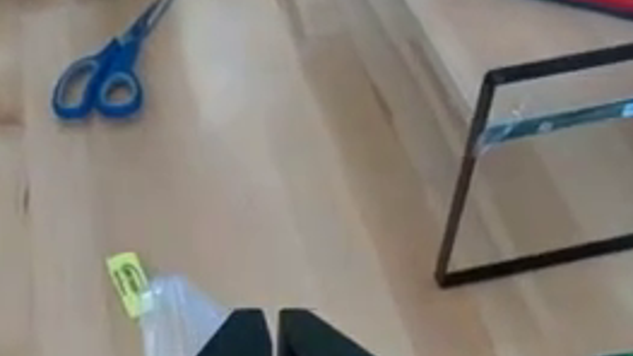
Q: Range to the surface at (253, 87)? Tell me briefly.
A: Seen from the camera, the surface at (253, 87) lies at a depth of 65.8 centimetres.
Q: Range to the surface at (352, 256)? Tell me briefly.
A: Seen from the camera, the surface at (352, 256) lies at a depth of 55.0 centimetres.
Q: Range to the surface at (542, 256)? Tell me briefly.
A: Seen from the camera, the surface at (542, 256) lies at a depth of 55.5 centimetres.
